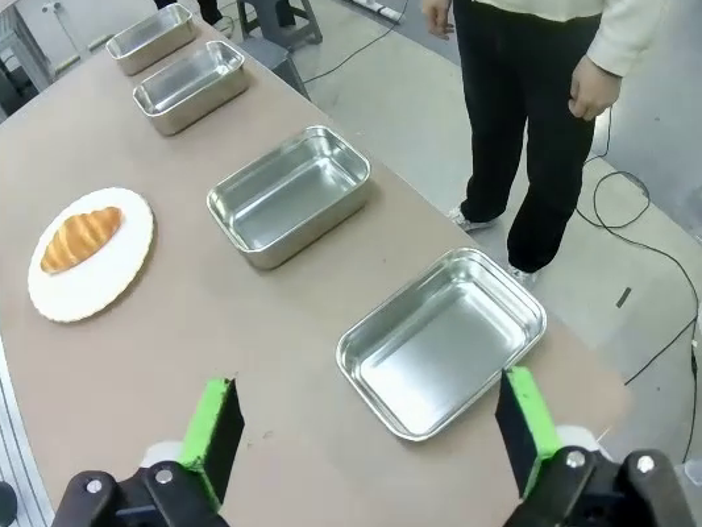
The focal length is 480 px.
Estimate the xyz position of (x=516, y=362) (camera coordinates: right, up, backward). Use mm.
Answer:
(160, -96, -433)

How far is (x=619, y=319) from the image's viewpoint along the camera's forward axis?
53.02 inches

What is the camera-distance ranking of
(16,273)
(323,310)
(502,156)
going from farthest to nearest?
(502,156), (16,273), (323,310)

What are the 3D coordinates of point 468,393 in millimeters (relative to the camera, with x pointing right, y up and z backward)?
(115, -128, -447)

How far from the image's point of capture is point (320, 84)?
2.180 meters

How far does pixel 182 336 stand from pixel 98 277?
0.166 metres

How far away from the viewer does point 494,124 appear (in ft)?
3.800

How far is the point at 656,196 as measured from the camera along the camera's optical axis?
154.5 centimetres

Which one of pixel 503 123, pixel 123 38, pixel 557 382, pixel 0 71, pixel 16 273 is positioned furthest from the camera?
pixel 0 71

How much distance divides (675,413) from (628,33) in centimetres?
114.1

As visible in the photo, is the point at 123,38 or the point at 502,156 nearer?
the point at 123,38

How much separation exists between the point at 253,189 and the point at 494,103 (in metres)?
0.737

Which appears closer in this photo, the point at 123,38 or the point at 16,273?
the point at 16,273

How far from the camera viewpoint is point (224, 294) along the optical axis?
554 mm

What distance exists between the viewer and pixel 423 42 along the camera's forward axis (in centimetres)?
224.9

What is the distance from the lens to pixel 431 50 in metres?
2.202

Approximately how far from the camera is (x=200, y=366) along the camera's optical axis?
0.508 meters

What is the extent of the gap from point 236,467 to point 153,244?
324 millimetres

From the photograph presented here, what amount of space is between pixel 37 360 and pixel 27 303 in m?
0.105

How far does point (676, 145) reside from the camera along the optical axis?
5.436 feet

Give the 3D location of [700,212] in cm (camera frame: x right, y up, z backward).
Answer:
(134.6, 18.9, -147.8)

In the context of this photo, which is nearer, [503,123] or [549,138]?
[549,138]

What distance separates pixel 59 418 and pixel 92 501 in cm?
54.0
